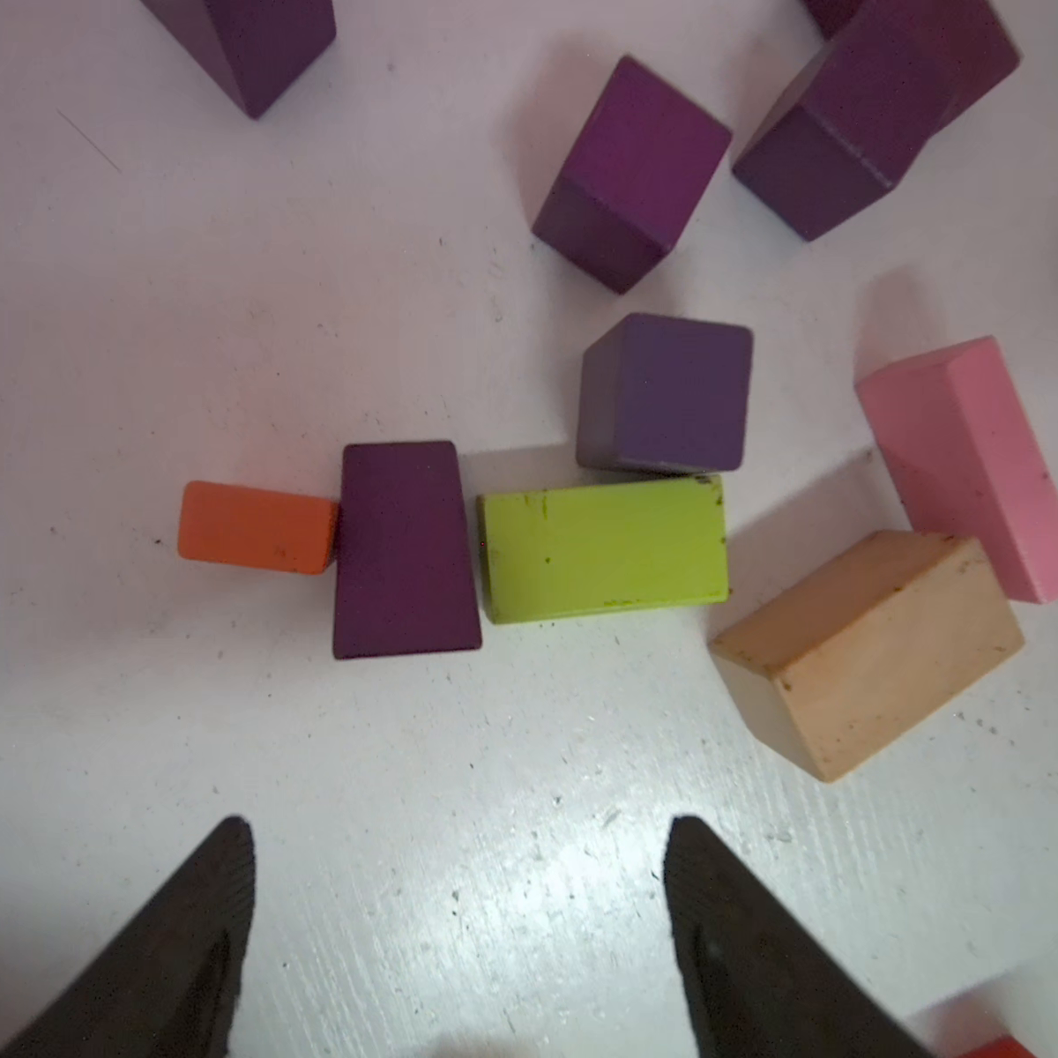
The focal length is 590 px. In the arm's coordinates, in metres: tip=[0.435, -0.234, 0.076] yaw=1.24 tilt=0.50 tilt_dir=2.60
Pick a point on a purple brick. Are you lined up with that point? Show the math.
Purple brick: at (652, 145)
Where the gripper would land: (432, 727)
Offset right in the image ≈ 0.045 m
Offset up in the image ≈ 0.127 m
Image right, in the arm's axes = (cos(yaw), sin(yaw)) = (cos(1.24), sin(1.24)) = (0.325, 0.946)
Image up, in the arm's axes = (-sin(yaw), cos(yaw)) = (-0.946, 0.325)
Move = offset right · image right + offset up · image up = 0.045 · (0.325, 0.946) + 0.127 · (-0.946, 0.325) = (-0.106, 0.084) m
Goal = tip + move = (0.435, -0.234) + (-0.106, 0.084) = (0.329, -0.150) m
Length of the move = √((-0.106)² + 0.084²) = 0.135 m
Lined up (within 0.02 m)? 0.135 ≥ 0.02, so no
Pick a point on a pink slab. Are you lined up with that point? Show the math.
Pink slab: at (946, 416)
Where the gripper would land: (432, 727)
Offset right in the image ≈ 0.124 m
Offset up in the image ≈ 0.074 m
Image right, in the arm's axes = (cos(yaw), sin(yaw)) = (cos(1.24), sin(1.24)) = (0.325, 0.946)
Image up, in the arm's axes = (-sin(yaw), cos(yaw)) = (-0.946, 0.325)
Move = offset right · image right + offset up · image up = 0.124 · (0.325, 0.946) + 0.074 · (-0.946, 0.325) = (-0.030, 0.141) m
Goal = tip + move = (0.435, -0.234) + (-0.030, 0.141) = (0.405, -0.093) m
Length of the move = √((-0.030)² + 0.141²) = 0.144 m
Lined up (within 0.02 m)? 0.144 ≥ 0.02, so no
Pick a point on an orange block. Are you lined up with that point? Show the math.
Orange block: at (241, 526)
Where the gripper would land: (432, 727)
Offset right in the image ≈ -0.041 m
Offset up in the image ≈ 0.049 m
Image right, in the arm's axes = (cos(yaw), sin(yaw)) = (cos(1.24), sin(1.24)) = (0.325, 0.946)
Image up, in the arm's axes = (-sin(yaw), cos(yaw)) = (-0.946, 0.325)
Move = offset right · image right + offset up · image up = -0.041 · (0.325, 0.946) + 0.049 · (-0.946, 0.325) = (-0.060, -0.023) m
Goal = tip + move = (0.435, -0.234) + (-0.060, -0.023) = (0.375, -0.257) m
Length of the move = √((-0.060)² + (-0.023)²) = 0.064 m
Lined up (within 0.02 m)? 0.064 ≥ 0.02, so no
